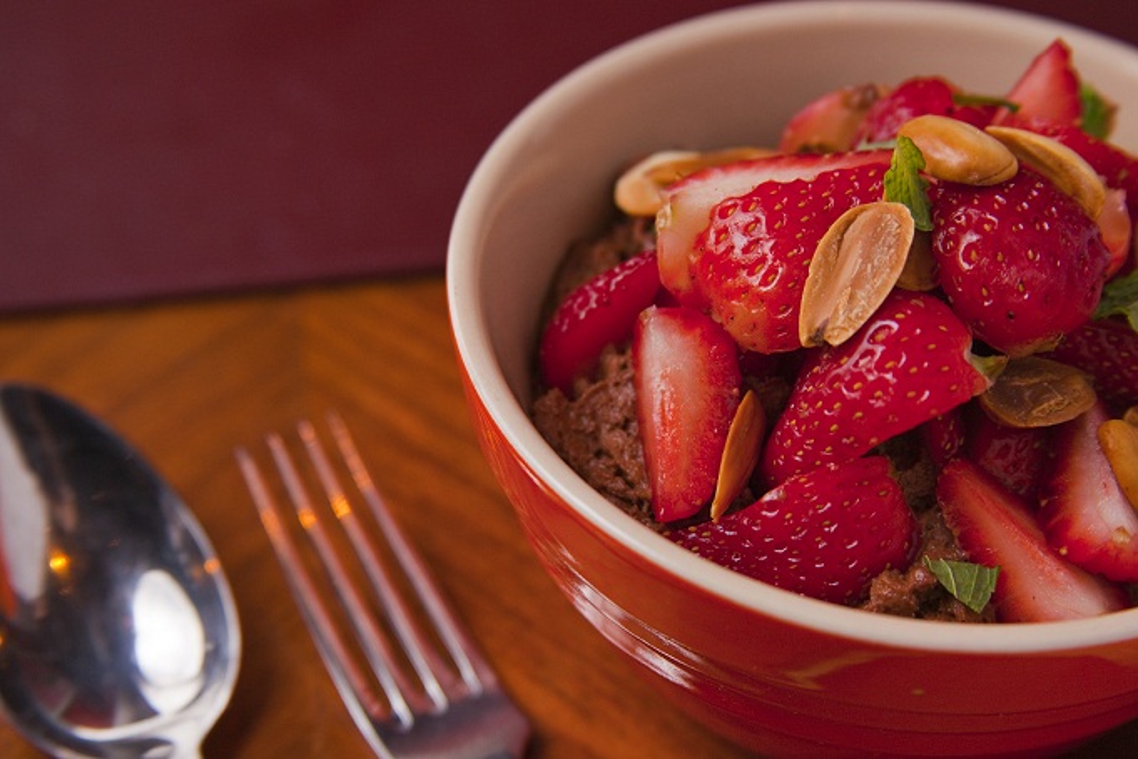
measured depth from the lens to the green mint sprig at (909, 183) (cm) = 23
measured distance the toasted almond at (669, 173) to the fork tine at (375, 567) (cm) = 8
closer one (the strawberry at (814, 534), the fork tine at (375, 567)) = strawberry
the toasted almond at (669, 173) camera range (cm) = 27
